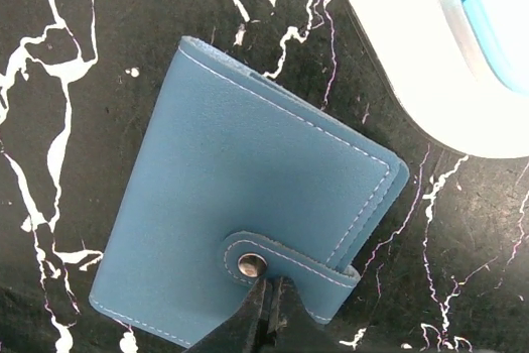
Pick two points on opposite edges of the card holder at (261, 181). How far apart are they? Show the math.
Physical size ≈ 7.6 cm
Opposite edges: (133, 168), (351, 266)
Size in pixels = sqrt((351 - 133)^2 + (266 - 168)^2) = 239 px
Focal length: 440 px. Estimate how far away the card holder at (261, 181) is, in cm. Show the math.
Depth = focal length * physical size / size in pixels = 440 * 7.6 / 239 = 14.0 cm
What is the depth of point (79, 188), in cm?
16.5
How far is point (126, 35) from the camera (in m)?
0.14
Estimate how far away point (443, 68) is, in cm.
12.1
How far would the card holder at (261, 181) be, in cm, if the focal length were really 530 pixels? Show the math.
Depth = focal length * physical size / size in pixels = 530 * 7.6 / 239 = 16.9 cm
